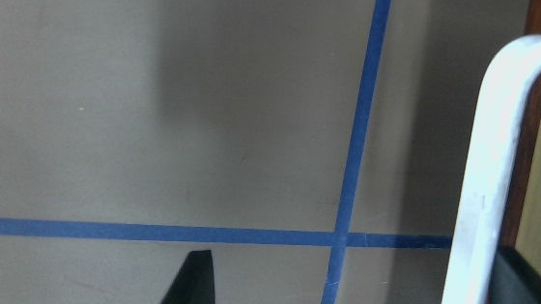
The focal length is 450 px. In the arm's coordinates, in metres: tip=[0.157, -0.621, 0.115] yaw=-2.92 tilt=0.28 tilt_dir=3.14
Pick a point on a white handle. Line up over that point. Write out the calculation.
White handle: at (494, 182)
Spot straight below the gripper: (279, 158)
Gap right in the image ≈ 0.032 m
Gap up in the image ≈ 0.038 m (measured parallel to the ground, though from here the point appears below the landing spot)
Image right, in the arm's axes = (cos(yaw), sin(yaw)) = (cos(-2.92), sin(-2.92)) = (-0.976, -0.220)
Image up, in the arm's axes = (-sin(yaw), cos(yaw)) = (0.220, -0.976)
Move = gap right × image right + gap up × image up = 0.032 × (-0.976, -0.220) + 0.038 × (0.220, -0.976) = (-0.023, -0.044) m
New position = tip + move = (0.157, -0.621) + (-0.023, -0.044) = (0.134, -0.665) m
Distance to move = √((-0.023)² + (-0.044)²) = 0.050 m
Already lined up (within 0.02 m)? 0.050 ≥ 0.02, so no
